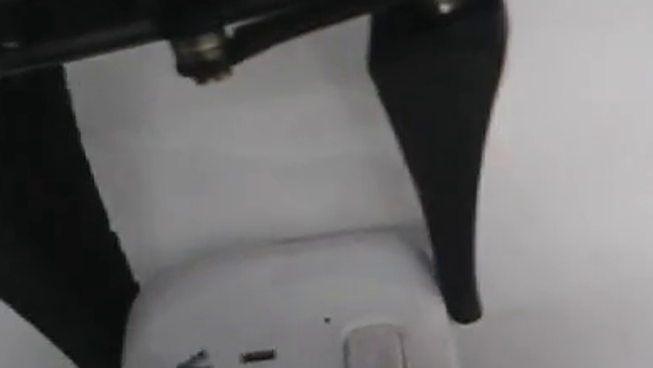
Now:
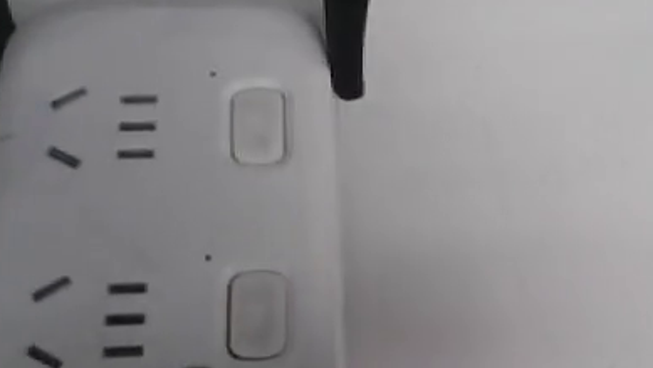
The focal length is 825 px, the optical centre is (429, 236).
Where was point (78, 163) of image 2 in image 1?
out of view
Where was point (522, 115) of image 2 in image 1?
out of view
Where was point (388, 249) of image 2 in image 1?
out of view
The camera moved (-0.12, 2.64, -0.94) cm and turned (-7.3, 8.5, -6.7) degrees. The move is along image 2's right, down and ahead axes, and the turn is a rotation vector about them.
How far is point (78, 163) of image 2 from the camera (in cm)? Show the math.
Match in image 1: out of view, so can't triangulate
Estimated depth ≈ 16.8 cm
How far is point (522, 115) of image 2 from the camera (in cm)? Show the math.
Match in image 1: out of view, so can't triangulate
Estimated depth ≈ 20.9 cm
